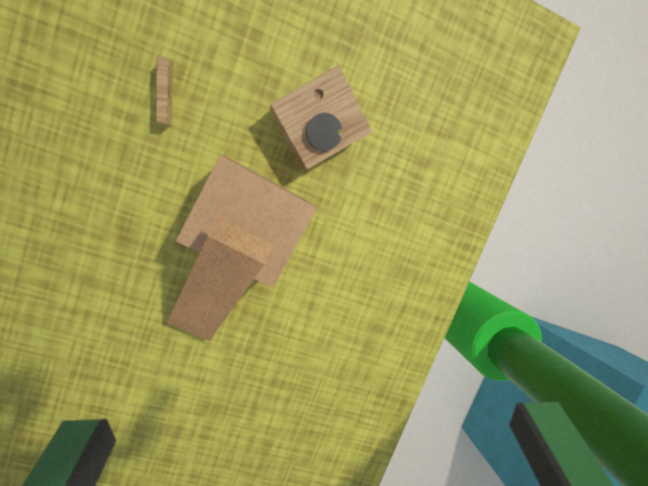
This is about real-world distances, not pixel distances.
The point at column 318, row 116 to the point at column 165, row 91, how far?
5.5 inches
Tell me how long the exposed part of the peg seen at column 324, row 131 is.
0.3 inches
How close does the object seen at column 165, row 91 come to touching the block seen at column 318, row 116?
3.6 inches
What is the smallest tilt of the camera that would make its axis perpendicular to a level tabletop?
14°
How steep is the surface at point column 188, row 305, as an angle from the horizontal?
39°
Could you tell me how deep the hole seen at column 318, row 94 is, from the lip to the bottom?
0.2 inches
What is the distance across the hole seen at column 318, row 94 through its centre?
0.4 inches
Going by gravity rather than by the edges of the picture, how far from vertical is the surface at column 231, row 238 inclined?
39°
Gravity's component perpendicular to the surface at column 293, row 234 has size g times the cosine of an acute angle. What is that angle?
0°
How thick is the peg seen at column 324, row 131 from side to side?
1.3 inches
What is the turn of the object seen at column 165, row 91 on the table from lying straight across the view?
85°
